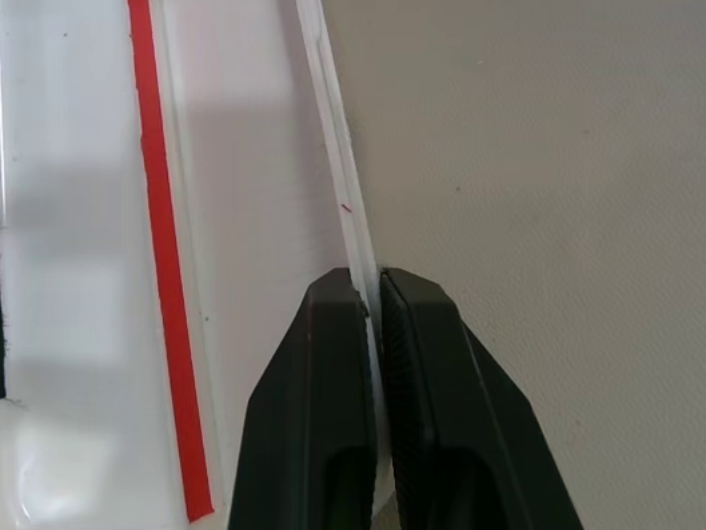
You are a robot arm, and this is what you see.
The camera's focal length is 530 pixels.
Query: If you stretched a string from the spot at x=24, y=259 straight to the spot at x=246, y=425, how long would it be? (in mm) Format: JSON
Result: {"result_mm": 82}
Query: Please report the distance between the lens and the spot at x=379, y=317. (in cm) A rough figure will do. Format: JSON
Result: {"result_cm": 9}
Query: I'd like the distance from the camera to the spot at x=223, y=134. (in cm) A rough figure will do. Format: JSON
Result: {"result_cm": 12}
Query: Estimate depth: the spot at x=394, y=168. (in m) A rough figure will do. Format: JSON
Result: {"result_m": 0.11}
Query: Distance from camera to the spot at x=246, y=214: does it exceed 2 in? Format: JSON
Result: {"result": true}
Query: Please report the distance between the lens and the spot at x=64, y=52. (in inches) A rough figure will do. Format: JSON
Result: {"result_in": 5}
